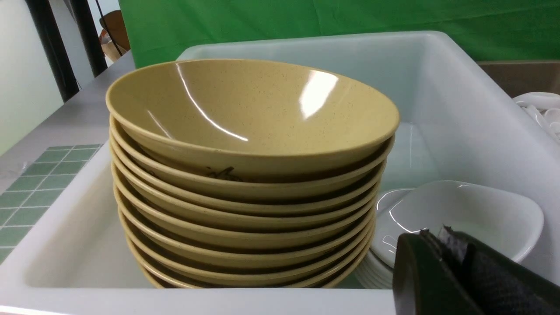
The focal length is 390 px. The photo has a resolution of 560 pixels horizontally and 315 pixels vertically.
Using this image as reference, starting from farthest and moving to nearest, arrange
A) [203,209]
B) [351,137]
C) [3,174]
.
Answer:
[3,174] → [351,137] → [203,209]

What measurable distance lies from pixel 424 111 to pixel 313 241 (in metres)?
0.407

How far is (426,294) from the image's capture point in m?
0.082

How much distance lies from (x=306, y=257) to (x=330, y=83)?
0.623ft

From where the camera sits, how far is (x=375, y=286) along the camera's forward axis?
34.5 cm

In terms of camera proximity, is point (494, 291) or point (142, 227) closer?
point (494, 291)

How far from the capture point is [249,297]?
0.692 ft

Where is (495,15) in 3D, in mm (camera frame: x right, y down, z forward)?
(315, -217, 585)

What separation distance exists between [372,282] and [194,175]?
20.3 centimetres

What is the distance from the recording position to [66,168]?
1.631ft

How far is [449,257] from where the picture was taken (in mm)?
97

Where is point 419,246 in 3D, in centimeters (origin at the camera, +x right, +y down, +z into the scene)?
(3.5, 2.2, 10.1)

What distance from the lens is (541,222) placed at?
0.987ft

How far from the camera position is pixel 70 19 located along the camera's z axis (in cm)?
77.3

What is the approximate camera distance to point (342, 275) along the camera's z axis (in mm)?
284

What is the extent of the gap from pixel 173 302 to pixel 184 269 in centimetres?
4.0

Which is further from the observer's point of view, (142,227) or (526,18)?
(526,18)

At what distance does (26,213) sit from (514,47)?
27.27 inches

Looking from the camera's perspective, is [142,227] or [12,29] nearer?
[142,227]

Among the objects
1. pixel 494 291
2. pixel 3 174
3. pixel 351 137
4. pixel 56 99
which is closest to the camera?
pixel 494 291

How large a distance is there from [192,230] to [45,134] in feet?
1.493

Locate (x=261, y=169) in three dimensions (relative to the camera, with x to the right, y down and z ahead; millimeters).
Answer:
(-11, 4, 218)

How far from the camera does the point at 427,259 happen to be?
95mm
